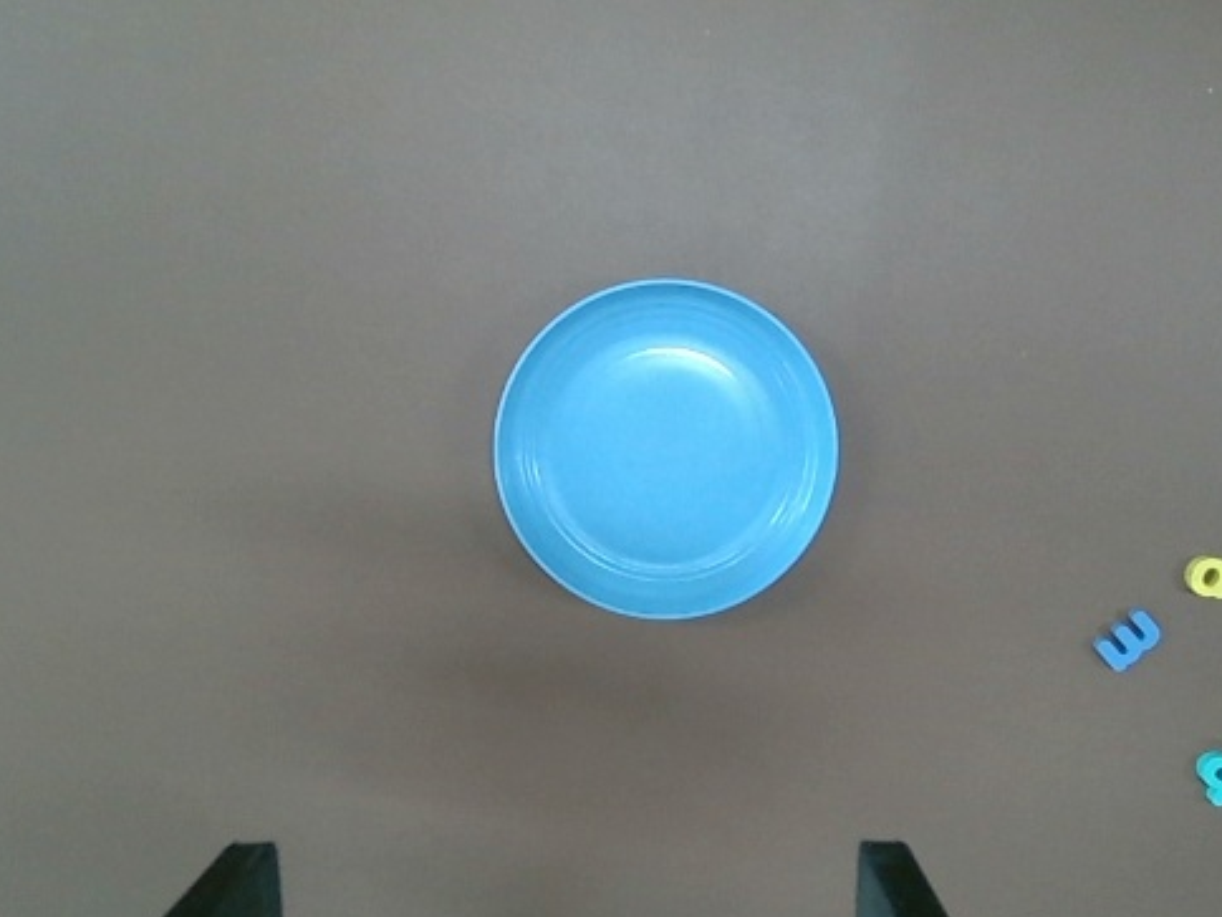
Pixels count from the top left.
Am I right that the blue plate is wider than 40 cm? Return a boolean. false
